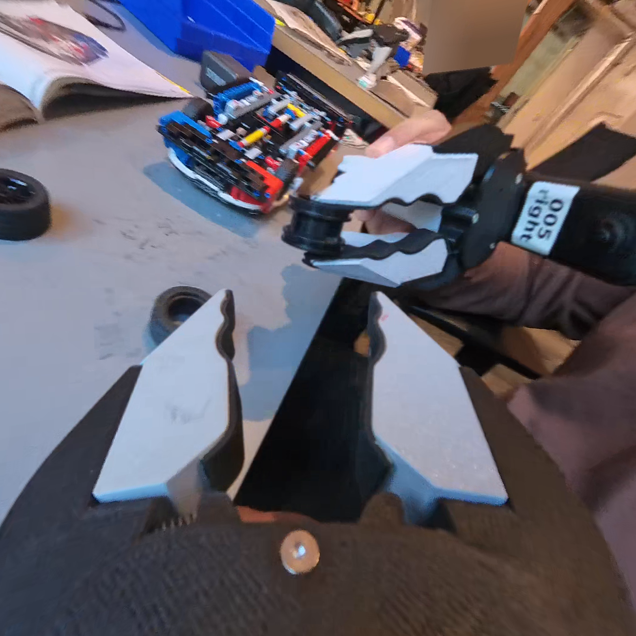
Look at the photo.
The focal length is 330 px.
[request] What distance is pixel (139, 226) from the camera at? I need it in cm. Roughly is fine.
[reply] I'd estimate 26 centimetres.
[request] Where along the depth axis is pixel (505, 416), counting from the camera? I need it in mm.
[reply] 79 millimetres from the camera.
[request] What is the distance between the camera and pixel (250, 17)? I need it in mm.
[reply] 656 millimetres.
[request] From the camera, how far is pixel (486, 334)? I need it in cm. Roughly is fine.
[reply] Depth: 42 centimetres.
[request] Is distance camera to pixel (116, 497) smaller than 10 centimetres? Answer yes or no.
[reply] Yes
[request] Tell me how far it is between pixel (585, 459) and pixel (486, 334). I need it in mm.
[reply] It comes to 203 millimetres.
